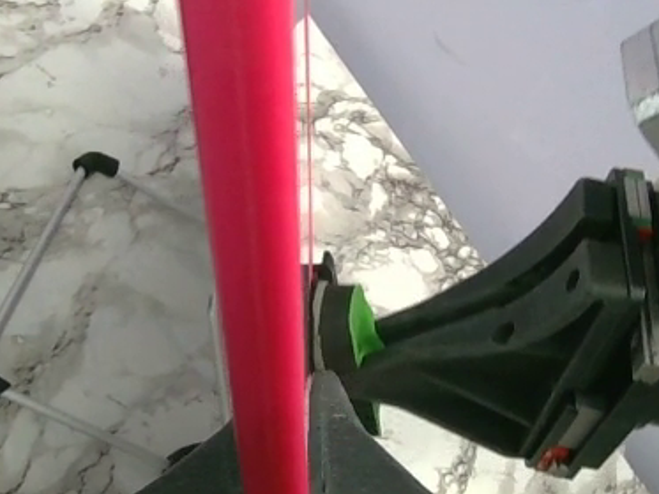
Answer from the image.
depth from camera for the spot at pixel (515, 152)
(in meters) 0.63
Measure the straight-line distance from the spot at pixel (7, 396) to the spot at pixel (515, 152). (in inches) 19
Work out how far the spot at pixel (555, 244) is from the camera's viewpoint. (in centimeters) 23
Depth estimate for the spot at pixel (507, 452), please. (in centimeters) 26
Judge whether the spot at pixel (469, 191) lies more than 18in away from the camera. Yes
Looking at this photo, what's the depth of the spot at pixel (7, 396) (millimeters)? 289
